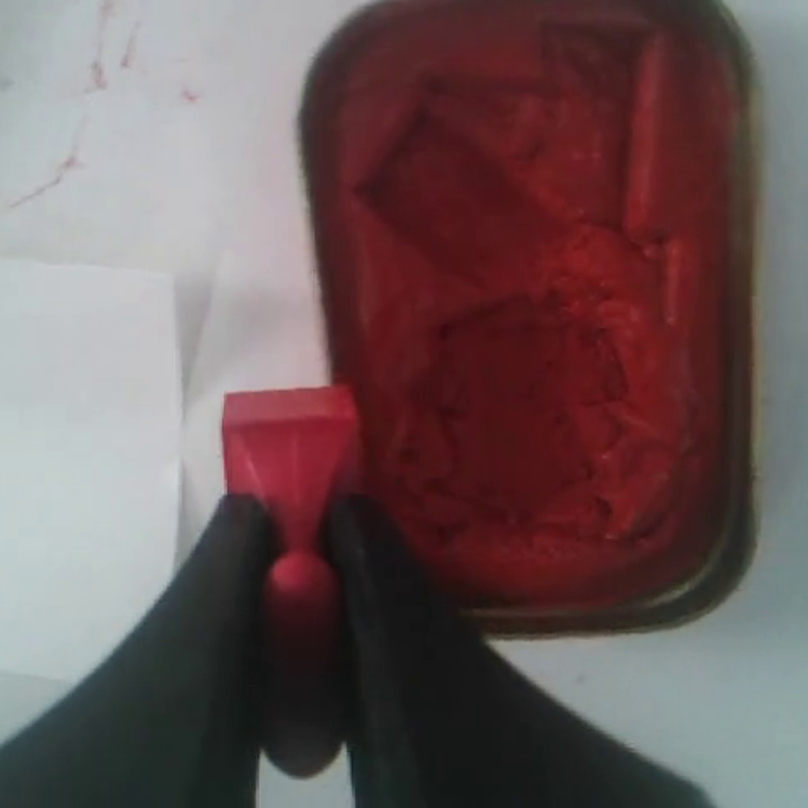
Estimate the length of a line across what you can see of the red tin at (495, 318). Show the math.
True span ≈ 8.5 cm
Edges: (325, 318), (751, 318)
Apparent span = 751 − 325 = 426 px
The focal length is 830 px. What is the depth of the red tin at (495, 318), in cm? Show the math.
Depth = focal length × true span ÷ apparent span = 830 × 8.5 ÷ 426 = 16.6 cm
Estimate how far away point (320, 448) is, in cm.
11.2
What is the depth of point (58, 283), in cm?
18.9
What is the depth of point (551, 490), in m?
0.181
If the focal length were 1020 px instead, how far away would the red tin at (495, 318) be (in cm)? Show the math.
Depth = focal length × true span ÷ apparent span = 1020 × 8.5 ÷ 426 = 20.4 cm
